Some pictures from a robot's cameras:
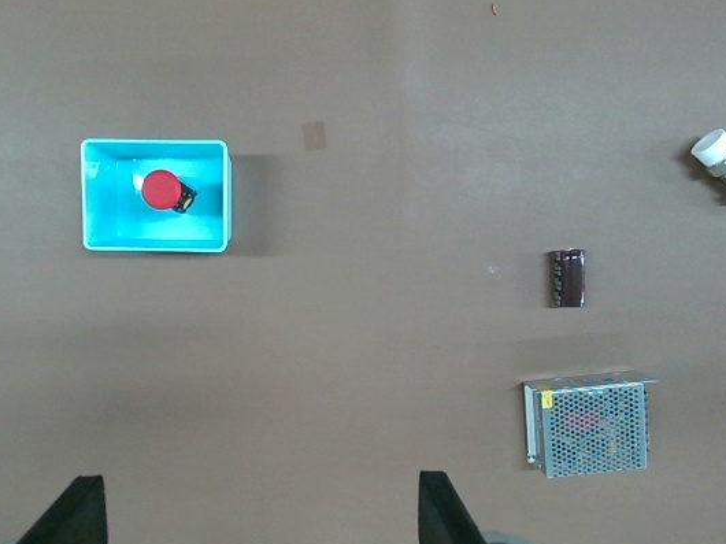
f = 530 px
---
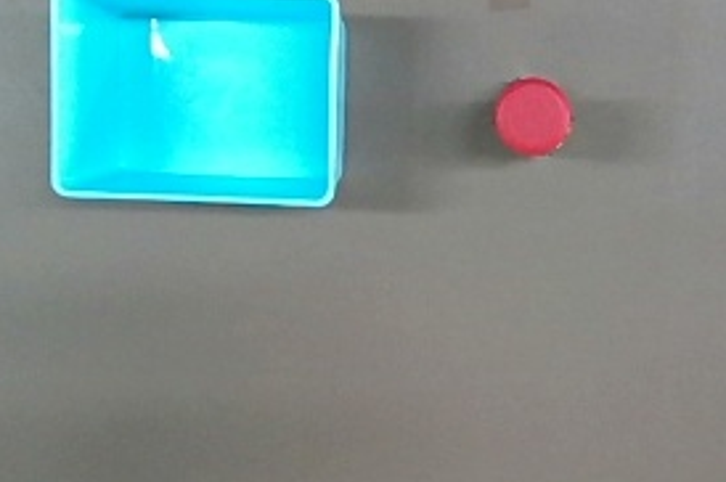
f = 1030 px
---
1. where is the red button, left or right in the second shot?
right
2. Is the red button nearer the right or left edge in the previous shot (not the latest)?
left
